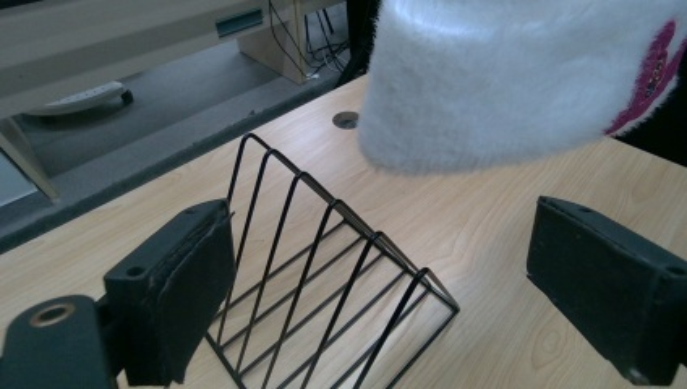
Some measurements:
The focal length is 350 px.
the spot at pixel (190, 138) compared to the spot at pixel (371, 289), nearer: spot at pixel (371, 289)
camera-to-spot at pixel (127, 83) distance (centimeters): 181
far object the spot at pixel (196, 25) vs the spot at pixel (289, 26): spot at pixel (289, 26)
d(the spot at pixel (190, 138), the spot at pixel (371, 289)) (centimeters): 135
